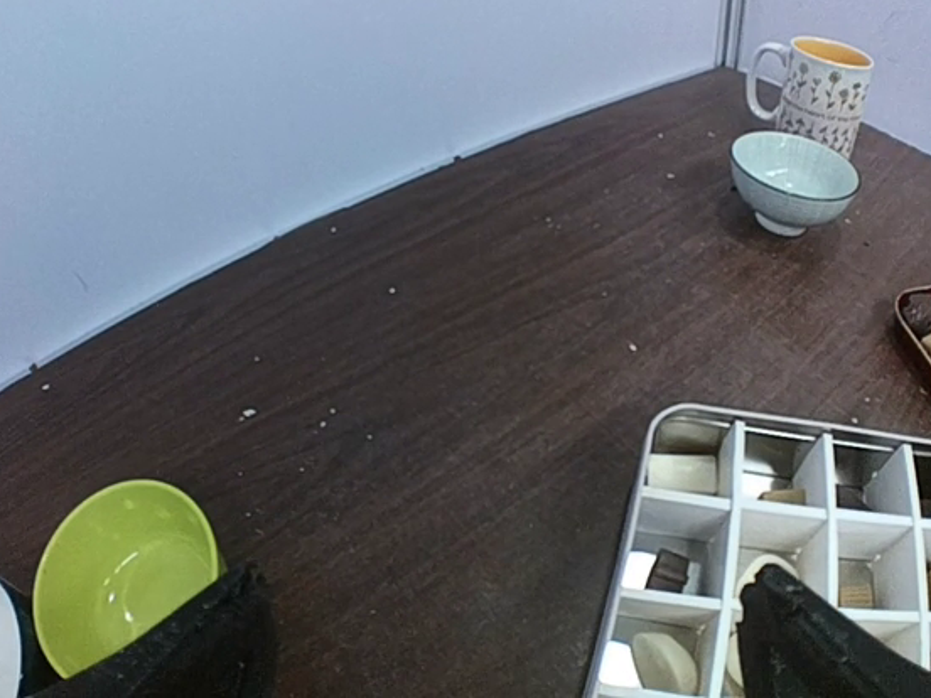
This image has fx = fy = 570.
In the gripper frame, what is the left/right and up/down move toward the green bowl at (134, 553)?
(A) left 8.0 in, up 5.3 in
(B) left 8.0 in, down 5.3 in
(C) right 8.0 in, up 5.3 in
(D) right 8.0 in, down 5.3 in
B
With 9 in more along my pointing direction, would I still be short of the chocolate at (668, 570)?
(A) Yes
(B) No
B
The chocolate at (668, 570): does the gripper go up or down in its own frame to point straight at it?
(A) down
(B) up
A
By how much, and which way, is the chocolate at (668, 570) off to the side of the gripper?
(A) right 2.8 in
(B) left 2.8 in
A
